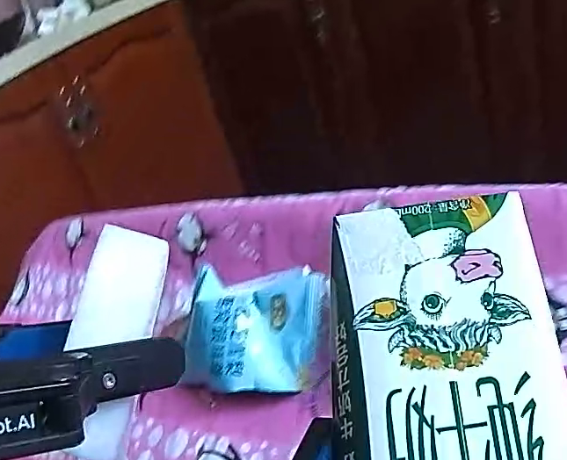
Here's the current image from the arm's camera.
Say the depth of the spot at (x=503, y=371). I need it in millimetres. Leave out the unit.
97

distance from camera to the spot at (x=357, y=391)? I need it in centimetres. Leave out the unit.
10.6

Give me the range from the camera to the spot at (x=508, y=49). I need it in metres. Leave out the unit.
1.054

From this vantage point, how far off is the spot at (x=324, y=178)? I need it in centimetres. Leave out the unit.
146.8

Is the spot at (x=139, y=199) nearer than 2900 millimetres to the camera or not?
yes

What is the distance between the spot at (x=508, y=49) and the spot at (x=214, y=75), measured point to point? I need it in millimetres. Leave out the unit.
765

